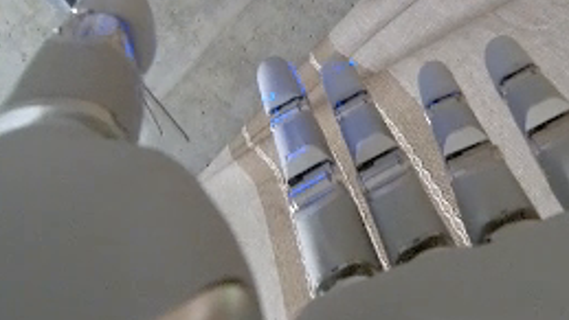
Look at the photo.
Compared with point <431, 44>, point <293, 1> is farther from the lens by 230 mm.
